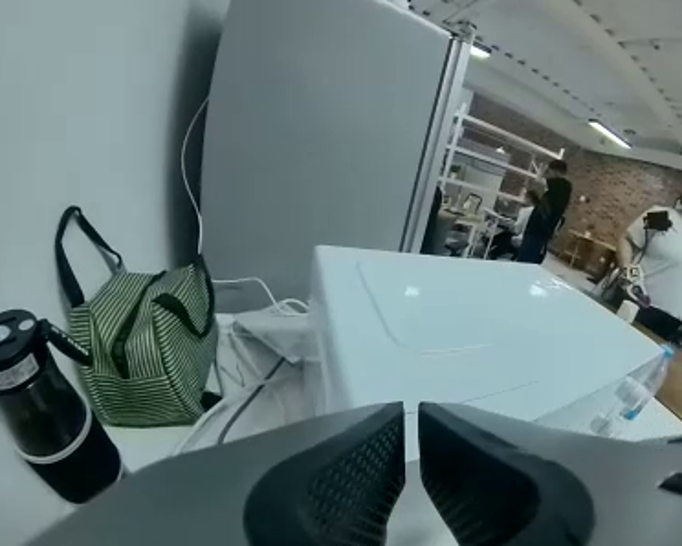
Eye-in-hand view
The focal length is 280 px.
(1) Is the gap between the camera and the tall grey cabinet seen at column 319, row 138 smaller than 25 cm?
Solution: No.
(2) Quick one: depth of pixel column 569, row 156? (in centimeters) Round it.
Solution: I'd say 354 cm.
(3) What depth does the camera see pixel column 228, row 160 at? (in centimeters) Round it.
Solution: It's about 56 cm away.
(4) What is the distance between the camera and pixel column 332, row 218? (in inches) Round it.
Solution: Maybe 26 in.
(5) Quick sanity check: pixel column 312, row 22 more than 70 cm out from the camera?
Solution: No.
